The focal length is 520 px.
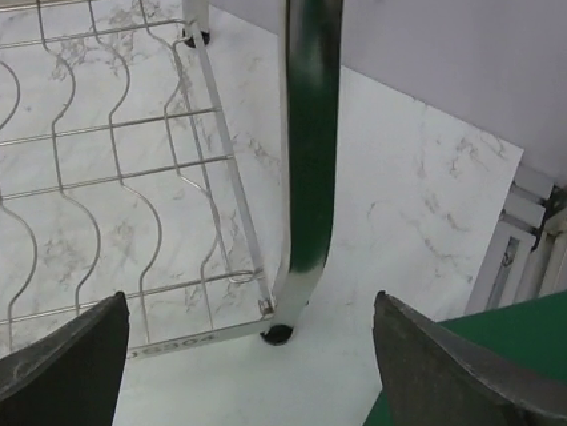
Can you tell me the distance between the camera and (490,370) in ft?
0.31

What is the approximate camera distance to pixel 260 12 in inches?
17.85

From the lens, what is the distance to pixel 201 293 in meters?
0.36

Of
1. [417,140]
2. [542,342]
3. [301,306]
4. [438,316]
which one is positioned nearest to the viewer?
[542,342]

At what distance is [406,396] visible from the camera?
0.394 ft

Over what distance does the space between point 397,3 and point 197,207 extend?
0.21 m

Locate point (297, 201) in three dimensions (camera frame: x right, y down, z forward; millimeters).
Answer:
(5, -4, 203)

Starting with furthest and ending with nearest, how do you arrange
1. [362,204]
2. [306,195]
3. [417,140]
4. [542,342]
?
[417,140] → [362,204] → [542,342] → [306,195]

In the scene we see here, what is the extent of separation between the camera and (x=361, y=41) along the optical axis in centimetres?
43.3

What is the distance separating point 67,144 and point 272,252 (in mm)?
179

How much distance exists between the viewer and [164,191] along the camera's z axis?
38.8 cm

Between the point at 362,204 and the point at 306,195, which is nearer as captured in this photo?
the point at 306,195

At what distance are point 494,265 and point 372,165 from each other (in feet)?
0.40

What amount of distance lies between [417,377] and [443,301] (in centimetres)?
27.9

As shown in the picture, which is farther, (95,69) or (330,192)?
(95,69)

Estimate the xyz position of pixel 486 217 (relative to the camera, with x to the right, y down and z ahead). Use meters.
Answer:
(0.157, 0.004, 0.412)

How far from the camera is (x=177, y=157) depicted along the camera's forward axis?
1.318 ft

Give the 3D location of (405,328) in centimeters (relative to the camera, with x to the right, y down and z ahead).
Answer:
(2.9, 2.7, 12.3)

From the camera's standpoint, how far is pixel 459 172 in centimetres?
42.7

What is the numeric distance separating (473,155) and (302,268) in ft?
0.85

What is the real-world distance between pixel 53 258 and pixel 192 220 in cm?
10.1

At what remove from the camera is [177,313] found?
34.9 cm

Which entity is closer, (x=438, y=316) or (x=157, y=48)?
(x=438, y=316)
